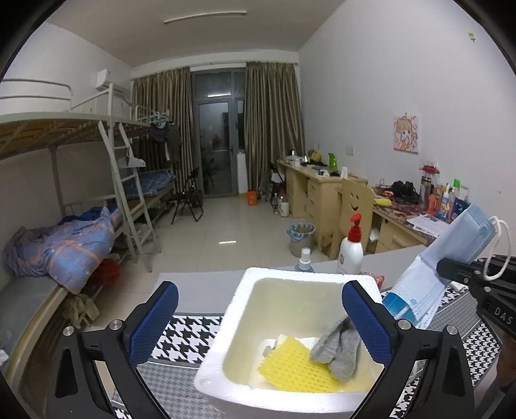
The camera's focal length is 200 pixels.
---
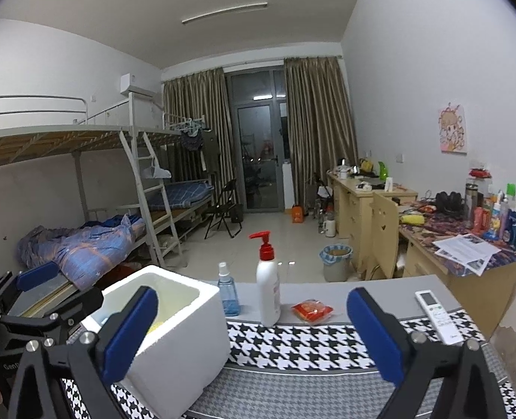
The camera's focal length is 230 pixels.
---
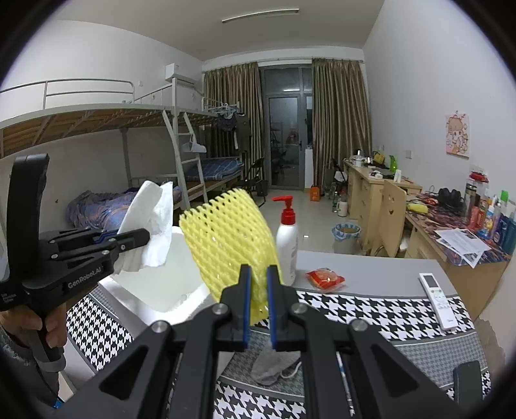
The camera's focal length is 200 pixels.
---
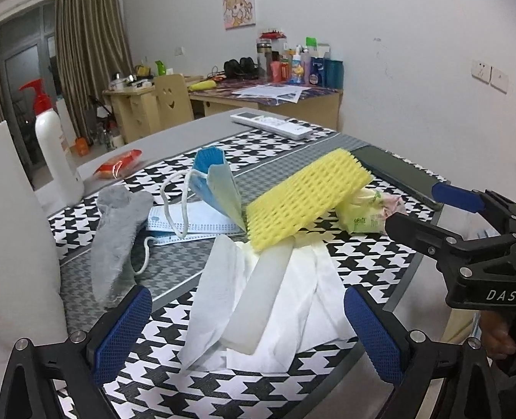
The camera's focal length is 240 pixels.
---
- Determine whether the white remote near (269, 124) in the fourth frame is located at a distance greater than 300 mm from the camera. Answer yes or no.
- yes
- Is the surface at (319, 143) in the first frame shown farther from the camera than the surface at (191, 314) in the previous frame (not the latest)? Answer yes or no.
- yes
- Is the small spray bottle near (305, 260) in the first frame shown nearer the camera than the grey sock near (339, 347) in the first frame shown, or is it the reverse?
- the grey sock
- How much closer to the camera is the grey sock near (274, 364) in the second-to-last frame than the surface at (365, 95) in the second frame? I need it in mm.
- 2368 mm
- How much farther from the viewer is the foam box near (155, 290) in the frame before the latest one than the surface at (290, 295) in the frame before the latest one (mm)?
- 202 mm
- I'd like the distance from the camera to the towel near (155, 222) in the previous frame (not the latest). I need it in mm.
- 196 mm
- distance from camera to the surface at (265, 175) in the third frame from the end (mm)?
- 4021 mm
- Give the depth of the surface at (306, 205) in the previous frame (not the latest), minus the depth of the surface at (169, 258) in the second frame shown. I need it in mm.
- 591 mm
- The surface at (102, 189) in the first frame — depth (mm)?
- 2277 mm
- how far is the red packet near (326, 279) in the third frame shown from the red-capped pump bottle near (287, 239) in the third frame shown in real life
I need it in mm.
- 133 mm
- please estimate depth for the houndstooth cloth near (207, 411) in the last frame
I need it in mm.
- 99 mm
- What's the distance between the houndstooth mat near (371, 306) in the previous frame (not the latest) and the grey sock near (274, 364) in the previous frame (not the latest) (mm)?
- 231 mm
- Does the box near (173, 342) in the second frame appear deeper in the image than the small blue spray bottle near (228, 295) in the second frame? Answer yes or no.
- no
